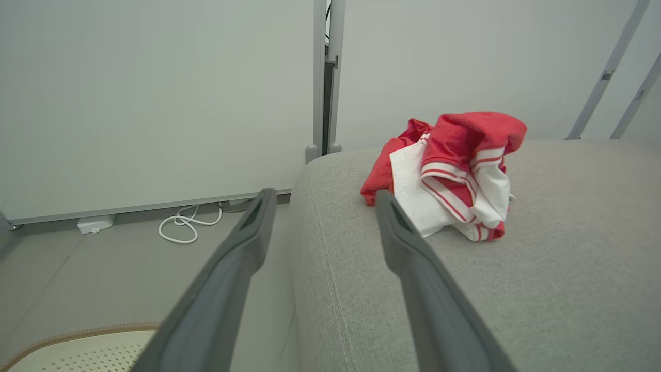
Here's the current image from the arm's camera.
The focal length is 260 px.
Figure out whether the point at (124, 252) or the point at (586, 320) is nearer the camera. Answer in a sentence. In the comparison between the point at (586, 320) and the point at (124, 252), the closer to the camera is the point at (586, 320).
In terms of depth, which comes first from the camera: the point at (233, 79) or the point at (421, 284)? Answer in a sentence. Looking at the point at (233, 79) and the point at (421, 284), what sits nearer the lens is the point at (421, 284).
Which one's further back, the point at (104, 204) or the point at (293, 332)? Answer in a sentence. Between the point at (293, 332) and the point at (104, 204), the one that lies farther from the camera is the point at (104, 204).
